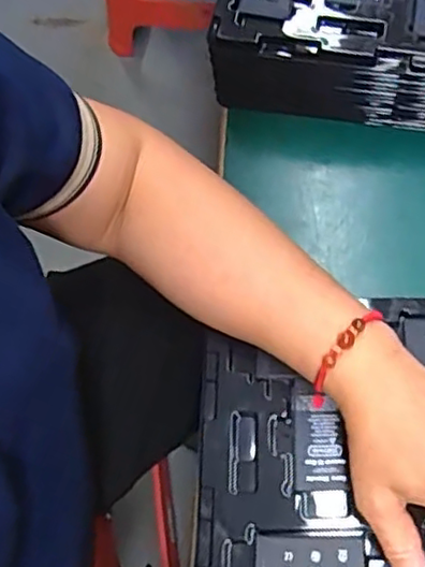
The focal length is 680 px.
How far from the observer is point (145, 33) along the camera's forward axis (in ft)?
4.544

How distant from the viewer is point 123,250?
1.455 ft

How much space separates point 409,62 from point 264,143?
0.437ft

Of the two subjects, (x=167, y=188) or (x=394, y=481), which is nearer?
(x=394, y=481)

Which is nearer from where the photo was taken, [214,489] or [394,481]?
[394,481]

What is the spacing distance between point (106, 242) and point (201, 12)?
3.204ft

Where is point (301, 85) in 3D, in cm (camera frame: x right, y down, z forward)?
(6.6, -14.7, 48.9)

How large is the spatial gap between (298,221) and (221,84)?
121 mm

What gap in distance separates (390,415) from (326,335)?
2.19 inches

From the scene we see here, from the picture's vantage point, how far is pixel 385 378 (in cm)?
37.8

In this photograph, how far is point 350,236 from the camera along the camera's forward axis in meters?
0.481

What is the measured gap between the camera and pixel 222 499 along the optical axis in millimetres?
412

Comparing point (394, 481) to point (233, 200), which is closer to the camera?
point (394, 481)

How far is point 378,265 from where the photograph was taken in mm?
467

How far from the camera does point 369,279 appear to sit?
1.505ft

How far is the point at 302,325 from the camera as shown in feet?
1.290

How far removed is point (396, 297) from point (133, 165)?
0.193 meters

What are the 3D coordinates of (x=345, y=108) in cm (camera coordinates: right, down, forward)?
(10.1, -13.3, 50.2)

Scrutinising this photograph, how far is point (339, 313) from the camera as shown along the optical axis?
1.282 feet

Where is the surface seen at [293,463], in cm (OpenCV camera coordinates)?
(5.0, 10.7, 41.8)

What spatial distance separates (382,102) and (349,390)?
0.227 meters
